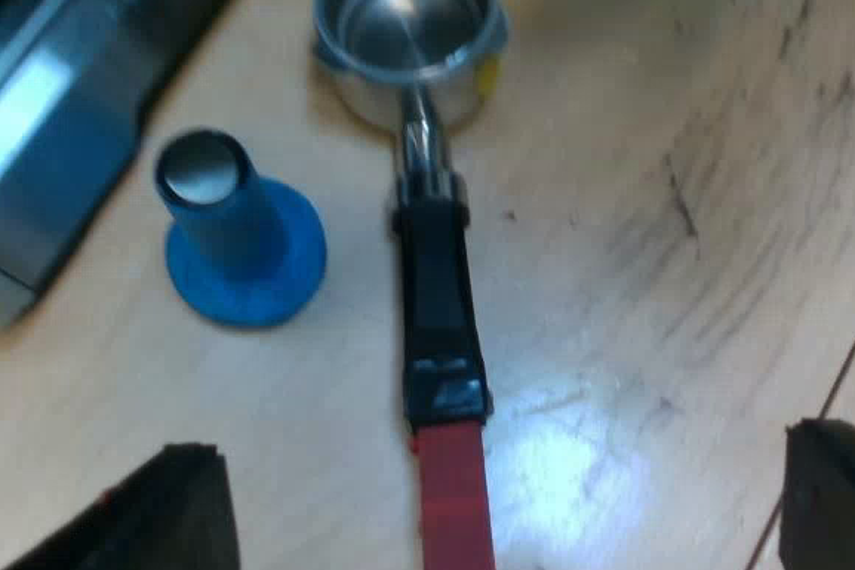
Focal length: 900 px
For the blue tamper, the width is 5 centimetres.
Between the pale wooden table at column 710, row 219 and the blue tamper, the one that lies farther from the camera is the pale wooden table.
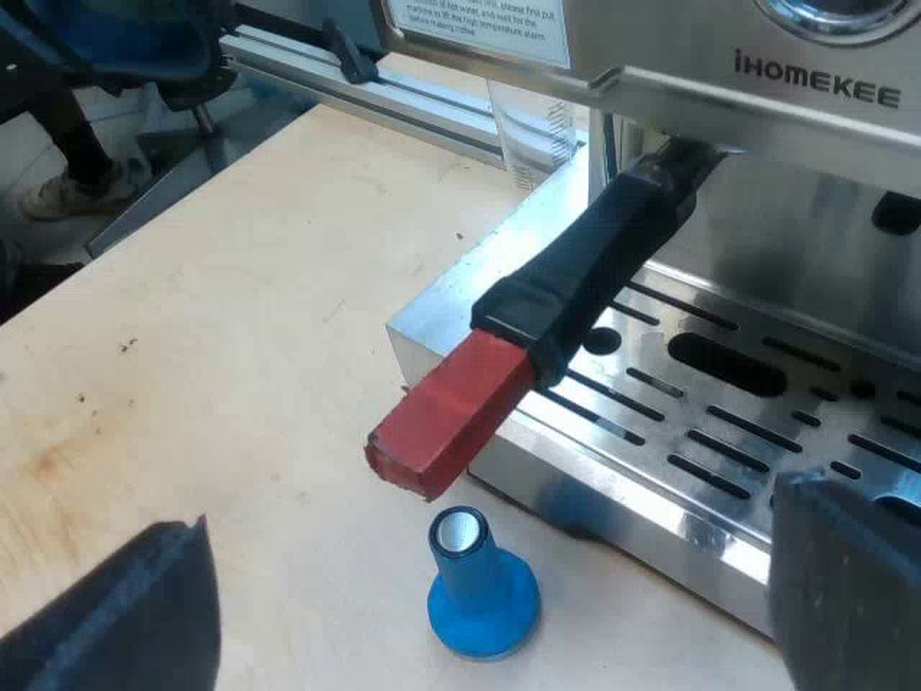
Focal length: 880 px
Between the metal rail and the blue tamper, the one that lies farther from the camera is the metal rail.
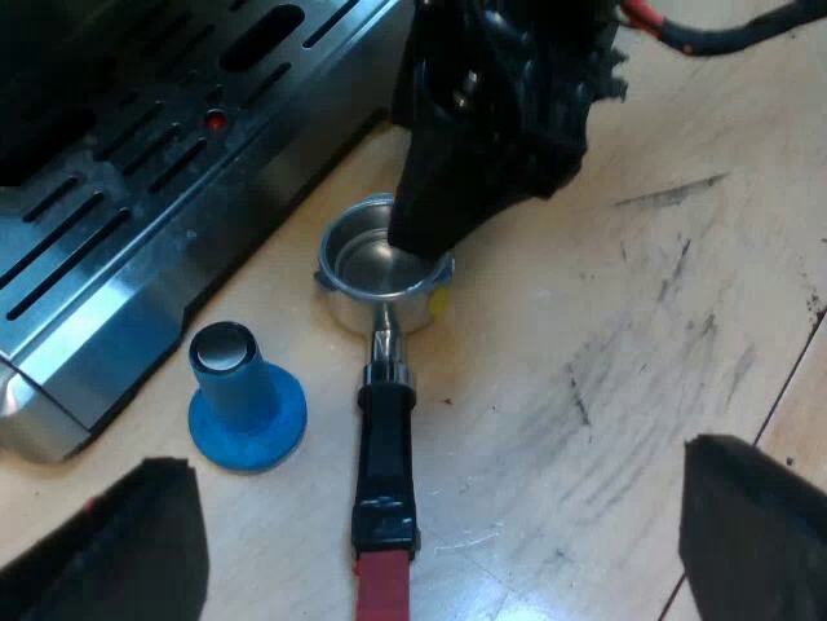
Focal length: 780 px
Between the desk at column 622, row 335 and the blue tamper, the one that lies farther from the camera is the desk.
